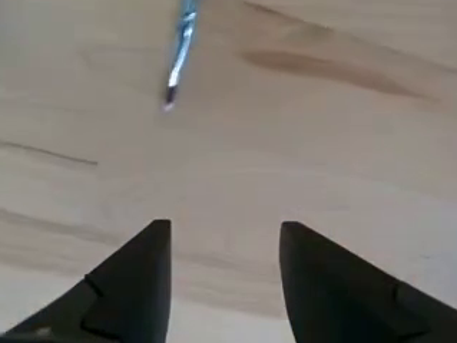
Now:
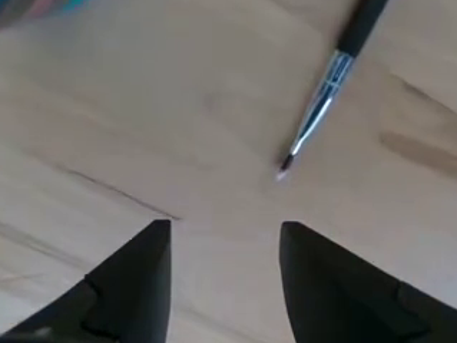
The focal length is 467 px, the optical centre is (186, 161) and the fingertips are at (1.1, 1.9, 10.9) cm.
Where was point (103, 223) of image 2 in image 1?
[39, 180]
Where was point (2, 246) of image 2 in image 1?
out of view
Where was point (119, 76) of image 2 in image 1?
[9, 53]
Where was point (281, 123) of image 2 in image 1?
[156, 63]
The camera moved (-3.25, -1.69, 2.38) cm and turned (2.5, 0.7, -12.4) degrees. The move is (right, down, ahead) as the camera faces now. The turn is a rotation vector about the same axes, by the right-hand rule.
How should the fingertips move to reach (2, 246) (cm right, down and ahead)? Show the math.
Match in image 1: out of view, so can't triangulate
Depth by eye ~ 14.7 cm
Right of the camera = (x - centre x) * depth / focal length = (2 - 186) * 14.7 / 467 = -5.8 cm
Down from the camera = (y - centre y) * depth / focal length = (246 - 161) * 14.7 / 467 = 2.7 cm
Offset = (right, down, depth) - fingertips = (-5.8, 2.7, 14.7) - (1.1, 1.9, 10.9) = (-6.9, 0.8, 3.8) cm
Between the fingers? no
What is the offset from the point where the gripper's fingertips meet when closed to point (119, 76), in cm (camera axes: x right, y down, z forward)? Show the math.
Match in image 1: (9, 53)
Lens distortion: small
Without the rotation = (9, 53) rotated by (-2.5, -0.7, 12.4) degrees = (29, 38)
Parallax in x = 29 - 119 = -90 px
Pixels from centre = 29 - 186 = -157 px
Depth = (focal length * move right - pixels from centre * move ahead) / parallax = (467 * (-3.25) - (-157) * 2.38) / (-90) = (-1517.75 - (-373.66)) / (-90) = -1144.09 / (-90) = 12.7 cm
Right of the camera = (x - centre x) * depth / focal length = (119 - 186) * 12.7 / 467 = -1.8 cm
Down from the camera = (y - centre y) * depth / focal length = (76 - 161) * 12.7 / 467 = -2.3 cm
Offset = (right, down, depth) - fingertips = (-1.8, -2.3, 12.7) - (1.1, 1.9, 10.9) = (-2.9, -4.2, 1.8) cm
Between the fingers? no
